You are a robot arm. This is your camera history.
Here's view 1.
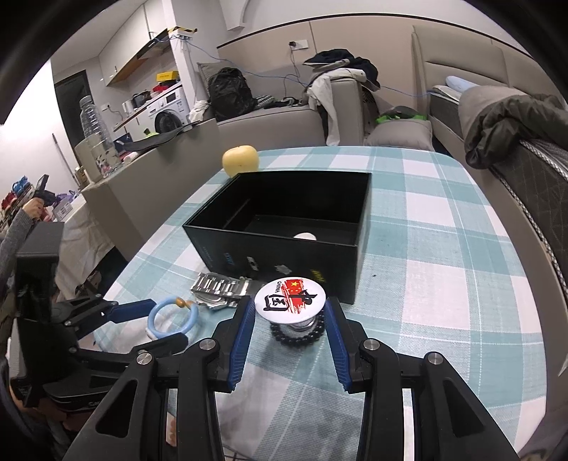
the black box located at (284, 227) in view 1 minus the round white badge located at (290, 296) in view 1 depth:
162 mm
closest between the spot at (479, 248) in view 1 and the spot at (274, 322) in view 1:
the spot at (274, 322) in view 1
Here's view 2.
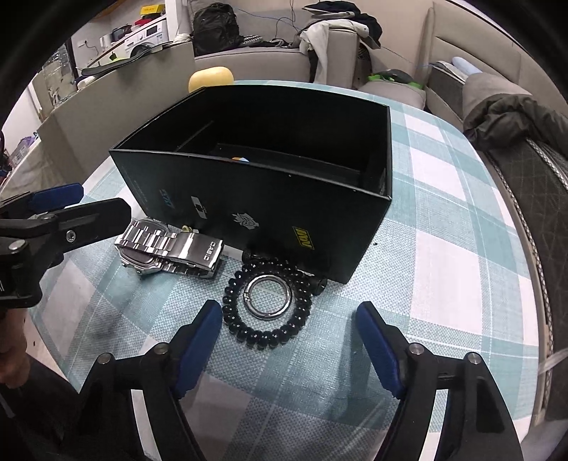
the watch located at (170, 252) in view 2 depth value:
119 mm
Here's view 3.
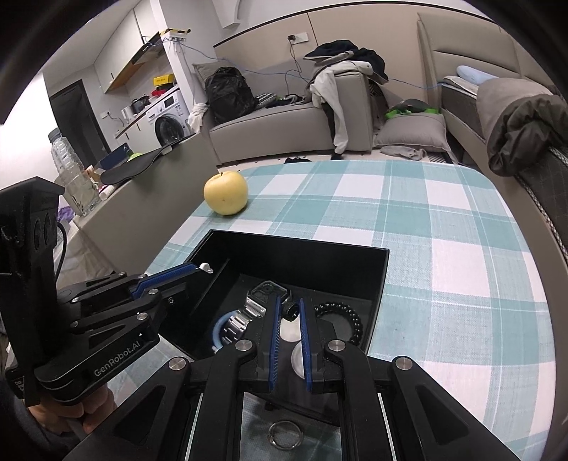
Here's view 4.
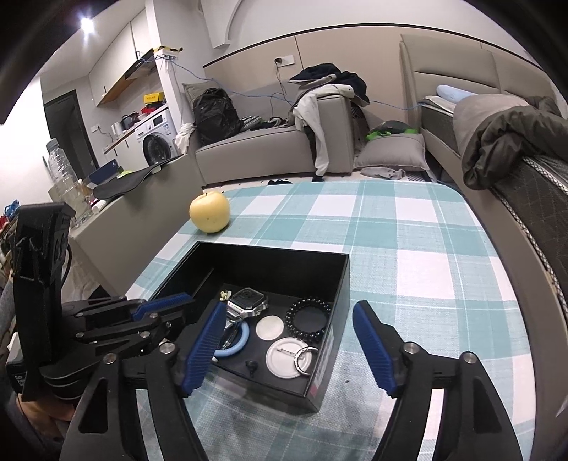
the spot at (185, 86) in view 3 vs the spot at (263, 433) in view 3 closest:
the spot at (263, 433) in view 3
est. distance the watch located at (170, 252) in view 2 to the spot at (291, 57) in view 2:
1320 mm
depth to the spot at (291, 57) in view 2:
894 mm
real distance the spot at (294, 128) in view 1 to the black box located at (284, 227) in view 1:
1235 mm
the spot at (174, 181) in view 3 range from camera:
416 mm
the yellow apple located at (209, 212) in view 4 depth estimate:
353 mm
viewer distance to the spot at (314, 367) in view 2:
105 mm
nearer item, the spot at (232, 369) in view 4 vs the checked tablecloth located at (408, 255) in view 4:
the spot at (232, 369) in view 4
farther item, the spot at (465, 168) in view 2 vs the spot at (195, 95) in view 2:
the spot at (465, 168) in view 2
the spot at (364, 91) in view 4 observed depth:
1099 mm
